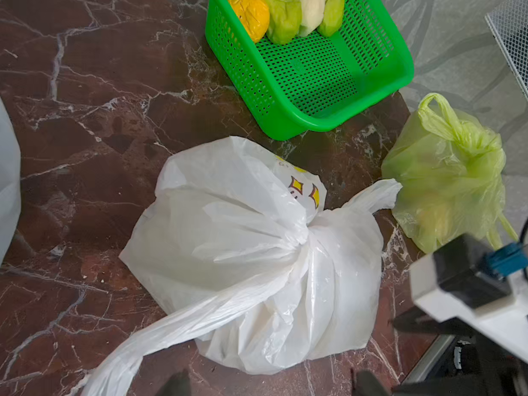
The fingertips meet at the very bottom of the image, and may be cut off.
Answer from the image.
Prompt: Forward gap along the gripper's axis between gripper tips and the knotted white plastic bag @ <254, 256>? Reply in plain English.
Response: I'd say 4.8 inches.

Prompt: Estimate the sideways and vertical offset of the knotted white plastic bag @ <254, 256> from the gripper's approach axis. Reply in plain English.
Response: It's 0.5 inches left and 1.3 inches down.

